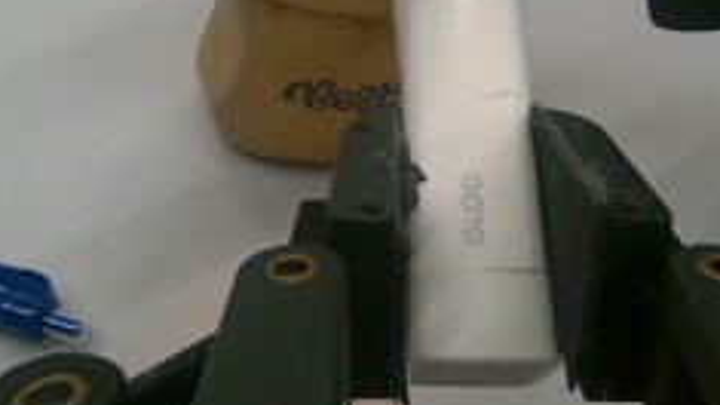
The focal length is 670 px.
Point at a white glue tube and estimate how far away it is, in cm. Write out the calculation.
Location: (464, 118)
Endpoints: (404, 124), (527, 119)
Size in pixels = √((527 − 404)² + (124 − 119)²) = 123 px
True size ≈ 1.7 cm
Distance = focal length × true size / size in pixels = 670 × 1.7 / 123 = 9.3 cm
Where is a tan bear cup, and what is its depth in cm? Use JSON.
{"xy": [307, 32], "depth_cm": 17.5}
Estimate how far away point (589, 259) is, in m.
0.07
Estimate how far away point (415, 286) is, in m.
0.08
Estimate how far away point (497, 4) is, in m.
0.10
